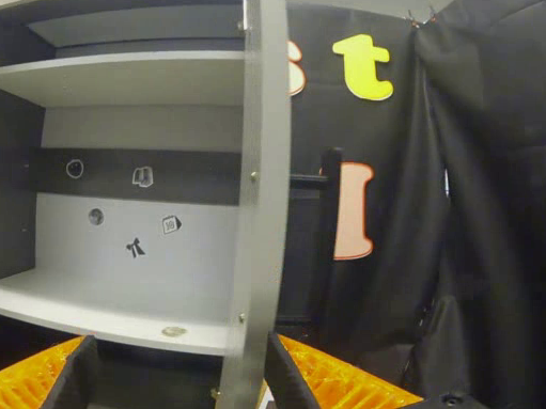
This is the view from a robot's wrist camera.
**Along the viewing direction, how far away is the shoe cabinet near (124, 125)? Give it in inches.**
28.0 inches

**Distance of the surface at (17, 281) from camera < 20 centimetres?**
no

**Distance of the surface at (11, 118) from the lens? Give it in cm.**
53.9 centimetres

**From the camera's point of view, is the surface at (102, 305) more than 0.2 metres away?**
yes

